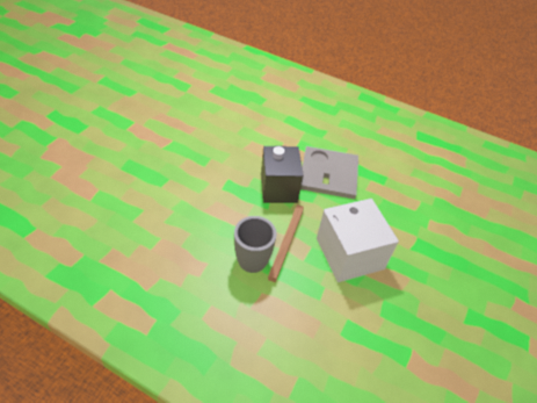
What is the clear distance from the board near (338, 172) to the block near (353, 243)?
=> around 6 cm
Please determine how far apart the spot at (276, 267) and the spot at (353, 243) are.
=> around 12 cm
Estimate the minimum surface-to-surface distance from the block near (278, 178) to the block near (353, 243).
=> around 8 cm
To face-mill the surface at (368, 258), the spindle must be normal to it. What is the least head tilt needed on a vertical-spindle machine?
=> around 90 deg
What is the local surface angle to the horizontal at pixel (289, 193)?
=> around 90 deg
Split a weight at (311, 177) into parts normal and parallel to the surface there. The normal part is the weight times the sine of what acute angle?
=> around 90 deg
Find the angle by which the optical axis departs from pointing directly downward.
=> around 40 deg
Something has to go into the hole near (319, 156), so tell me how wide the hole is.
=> around 3 cm
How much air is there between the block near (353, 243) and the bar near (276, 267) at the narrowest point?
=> around 4 cm
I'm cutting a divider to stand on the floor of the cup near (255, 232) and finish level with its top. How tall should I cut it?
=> around 7 cm
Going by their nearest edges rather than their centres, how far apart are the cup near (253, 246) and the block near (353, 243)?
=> around 8 cm
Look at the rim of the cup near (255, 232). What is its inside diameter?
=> around 5 cm
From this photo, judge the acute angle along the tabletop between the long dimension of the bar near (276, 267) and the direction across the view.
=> around 71 deg
